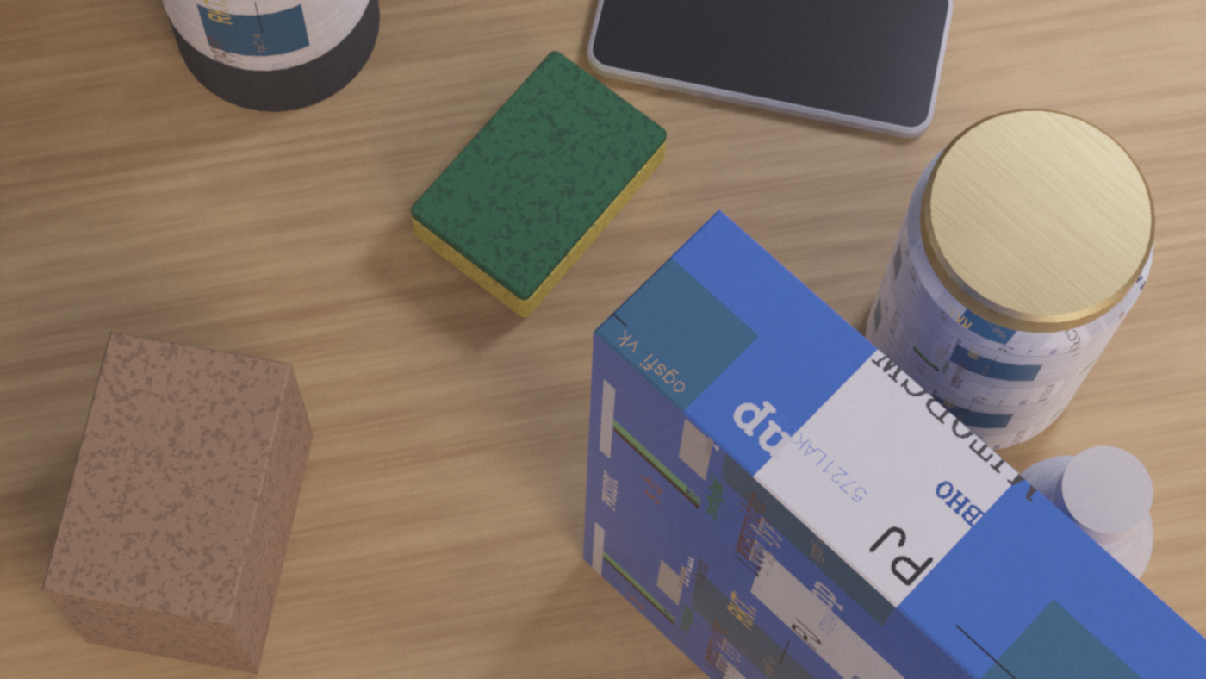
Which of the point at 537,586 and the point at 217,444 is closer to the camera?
the point at 217,444

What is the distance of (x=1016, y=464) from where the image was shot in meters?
0.966

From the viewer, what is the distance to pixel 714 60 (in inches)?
39.96

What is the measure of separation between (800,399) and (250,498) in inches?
10.06

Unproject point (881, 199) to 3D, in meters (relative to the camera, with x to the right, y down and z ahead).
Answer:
(0.117, -0.059, 1.004)

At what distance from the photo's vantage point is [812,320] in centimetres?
69.9

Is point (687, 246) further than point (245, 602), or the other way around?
point (245, 602)

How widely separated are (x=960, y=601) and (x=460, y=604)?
12.35 inches

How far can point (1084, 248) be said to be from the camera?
837mm

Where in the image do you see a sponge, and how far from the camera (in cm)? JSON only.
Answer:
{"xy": [538, 183], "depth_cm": 97.4}

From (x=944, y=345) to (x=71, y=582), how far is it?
0.326 m

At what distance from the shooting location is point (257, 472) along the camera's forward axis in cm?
86.7

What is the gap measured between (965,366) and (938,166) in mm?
79

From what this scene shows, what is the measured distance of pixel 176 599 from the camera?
0.850m

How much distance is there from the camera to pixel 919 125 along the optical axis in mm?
1007

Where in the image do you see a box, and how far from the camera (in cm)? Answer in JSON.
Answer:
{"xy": [181, 502], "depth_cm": 86.2}

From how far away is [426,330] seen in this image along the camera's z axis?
0.980 meters

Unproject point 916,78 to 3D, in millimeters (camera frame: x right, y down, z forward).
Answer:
(133, -110, 1014)

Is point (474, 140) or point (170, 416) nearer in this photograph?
point (170, 416)
